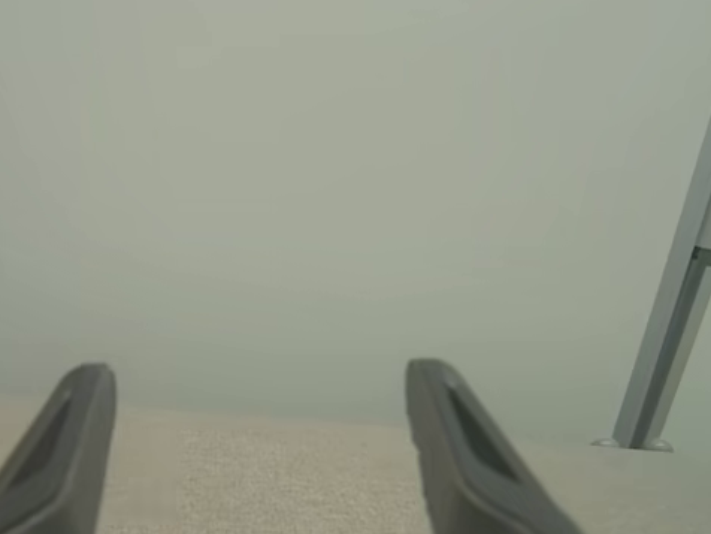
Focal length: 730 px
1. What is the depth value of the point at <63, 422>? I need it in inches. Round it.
3 in.
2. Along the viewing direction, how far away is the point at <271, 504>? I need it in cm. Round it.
42 cm.
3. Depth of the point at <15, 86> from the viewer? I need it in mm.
712 mm.
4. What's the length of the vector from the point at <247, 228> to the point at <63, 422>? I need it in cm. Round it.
71 cm.
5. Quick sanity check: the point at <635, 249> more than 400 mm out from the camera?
Yes.
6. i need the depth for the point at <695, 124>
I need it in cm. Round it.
85 cm.
